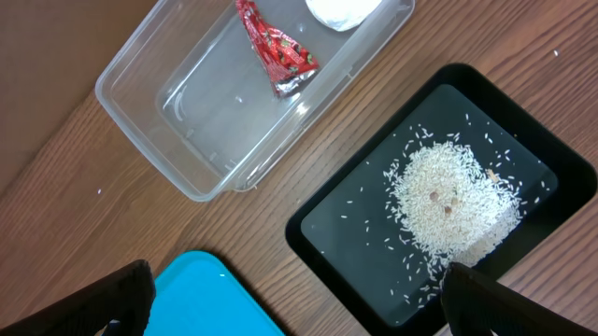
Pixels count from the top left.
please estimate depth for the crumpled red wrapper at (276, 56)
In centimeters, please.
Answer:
36.6 centimeters
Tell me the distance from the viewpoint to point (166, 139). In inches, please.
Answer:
15.5 inches
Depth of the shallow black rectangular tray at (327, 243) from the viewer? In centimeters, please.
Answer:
37.0 centimeters
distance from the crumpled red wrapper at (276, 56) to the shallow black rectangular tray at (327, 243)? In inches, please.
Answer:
9.3 inches
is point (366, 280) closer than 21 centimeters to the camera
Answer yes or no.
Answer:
no
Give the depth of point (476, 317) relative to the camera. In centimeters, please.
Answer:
7.9 centimeters
